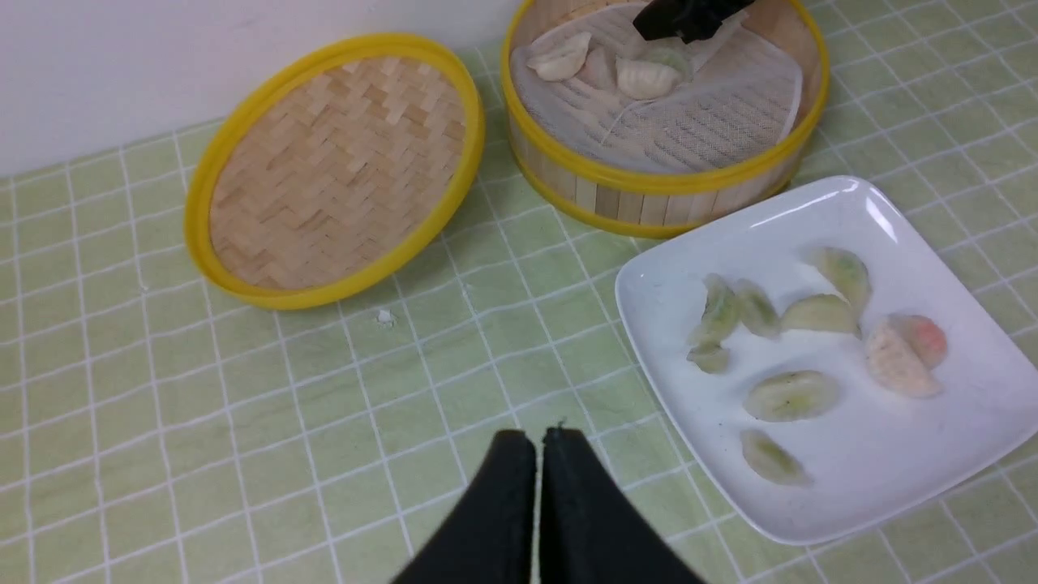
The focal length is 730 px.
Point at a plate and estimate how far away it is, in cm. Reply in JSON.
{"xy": [892, 448], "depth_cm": 49.0}
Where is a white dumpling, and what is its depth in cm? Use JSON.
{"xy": [556, 63], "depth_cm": 61.6}
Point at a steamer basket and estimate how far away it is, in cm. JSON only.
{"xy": [636, 203], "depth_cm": 55.1}
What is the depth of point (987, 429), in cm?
49.2
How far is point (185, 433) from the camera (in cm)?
52.8
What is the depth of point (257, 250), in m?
0.58
